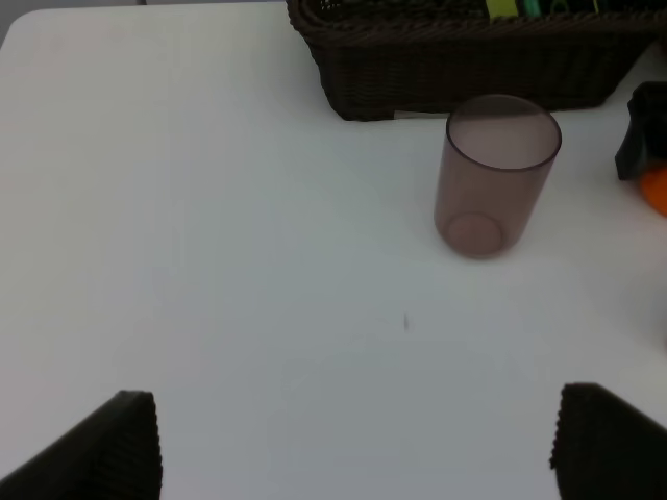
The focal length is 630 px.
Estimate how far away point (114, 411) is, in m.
0.103
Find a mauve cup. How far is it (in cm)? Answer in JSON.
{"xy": [503, 140], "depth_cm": 41.2}
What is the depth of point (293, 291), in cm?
43.6
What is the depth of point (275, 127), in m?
0.546
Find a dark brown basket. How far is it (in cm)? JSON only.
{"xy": [388, 56], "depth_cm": 47.4}
